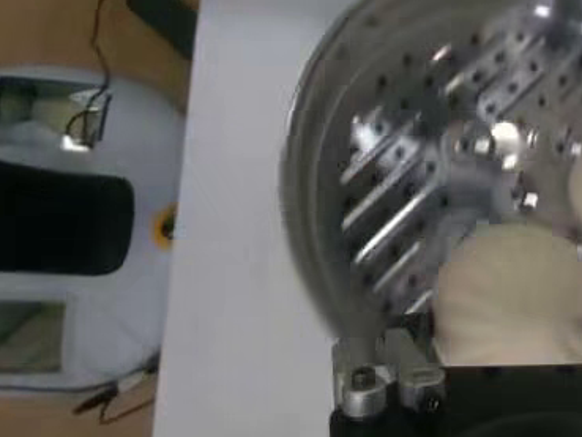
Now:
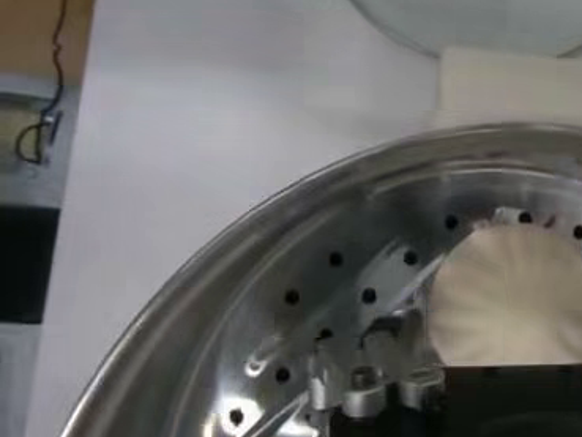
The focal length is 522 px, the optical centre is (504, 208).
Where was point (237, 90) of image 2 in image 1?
[307, 9]
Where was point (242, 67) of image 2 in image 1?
out of view
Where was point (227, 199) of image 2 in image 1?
hidden
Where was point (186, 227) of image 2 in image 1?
[278, 104]
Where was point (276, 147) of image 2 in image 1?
hidden
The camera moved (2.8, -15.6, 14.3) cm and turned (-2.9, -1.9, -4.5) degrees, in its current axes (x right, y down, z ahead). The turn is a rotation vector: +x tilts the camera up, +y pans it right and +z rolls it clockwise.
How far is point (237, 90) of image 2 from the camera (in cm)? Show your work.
Match in image 1: (307, 9)
Lens distortion: small
Corrected for the turn = (307, 9) rotated by (2.9, 1.9, 4.5) degrees = (340, -34)
Parallax in y = -34 - 90 = -124 px
Pixels from centre = -34 - 208 = -242 px
Depth = (focal length · move down - pixels from centre · move ahead) / parallax = (522 · (-15.6) - (-242) · 14.3) / (-124) = (-8143.2 - (-3460.6)) / (-124) = -4682.6 / (-124) = 37.8 cm
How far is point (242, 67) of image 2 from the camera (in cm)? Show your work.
Match in image 1: out of view, so can't triangulate
Estimated depth ≈ 37.4 cm
